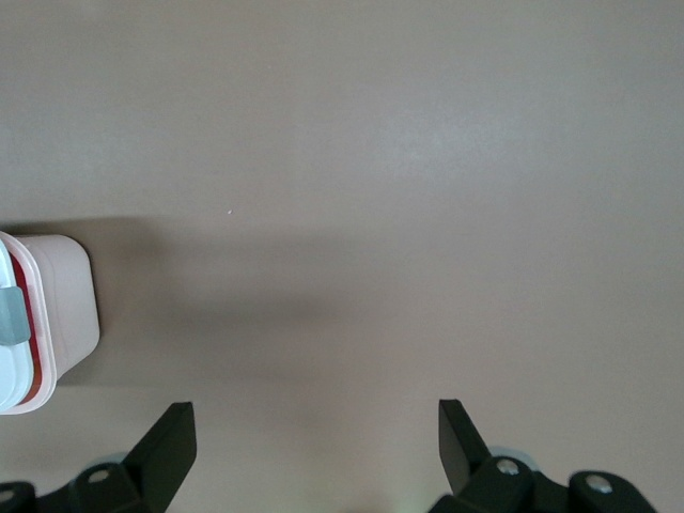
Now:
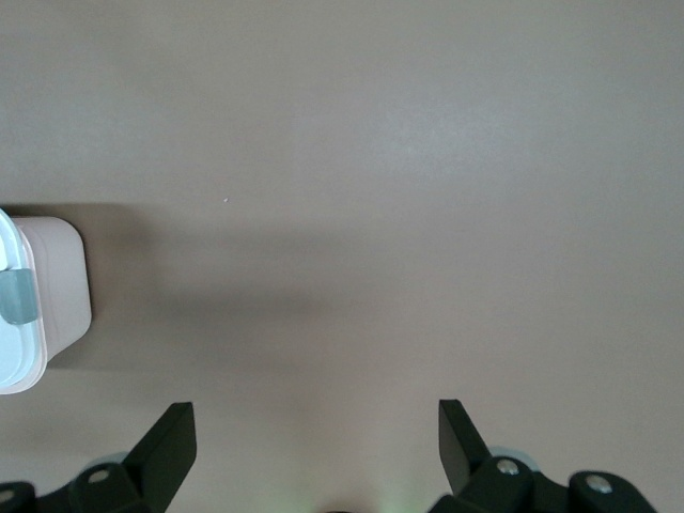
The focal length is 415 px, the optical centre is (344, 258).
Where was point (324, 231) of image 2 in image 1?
[329, 239]
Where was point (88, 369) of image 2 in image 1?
[97, 384]
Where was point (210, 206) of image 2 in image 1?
[214, 218]
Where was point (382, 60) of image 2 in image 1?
[381, 66]
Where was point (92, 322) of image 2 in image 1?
[101, 338]
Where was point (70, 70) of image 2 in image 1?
[71, 88]
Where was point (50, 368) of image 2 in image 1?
[60, 386]
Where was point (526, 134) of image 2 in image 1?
[529, 135]
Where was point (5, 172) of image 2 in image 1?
[11, 191]
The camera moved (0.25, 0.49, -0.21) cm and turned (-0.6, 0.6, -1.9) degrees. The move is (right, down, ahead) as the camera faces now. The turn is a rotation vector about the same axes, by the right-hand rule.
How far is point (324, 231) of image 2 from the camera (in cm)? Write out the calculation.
In image 1: (329, 239)
Lens distortion: small
Without the rotation = (329, 239) rotated by (0.6, -0.6, 1.9) degrees = (325, 234)
Shift in y = 234 - 231 = 3 px, too small to triangulate
Depth ≈ 60.2 cm
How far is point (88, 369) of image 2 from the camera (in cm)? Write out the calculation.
In image 1: (97, 384)
Lens distortion: small
Without the rotation = (97, 384) rotated by (0.6, -0.6, 1.9) degrees = (88, 372)
Shift in y = 372 - 369 = 3 px, too small to triangulate
Depth ≈ 67.1 cm
